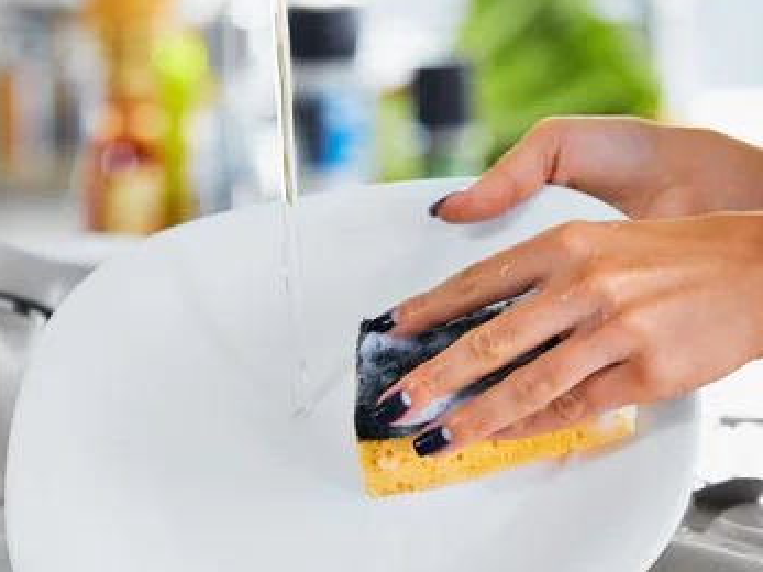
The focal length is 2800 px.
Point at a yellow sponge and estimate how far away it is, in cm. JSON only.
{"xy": [480, 456], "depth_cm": 100.8}
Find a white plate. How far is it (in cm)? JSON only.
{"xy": [278, 493], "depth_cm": 102.7}
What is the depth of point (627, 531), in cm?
95.5
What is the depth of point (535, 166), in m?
1.098
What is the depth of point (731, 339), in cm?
97.3
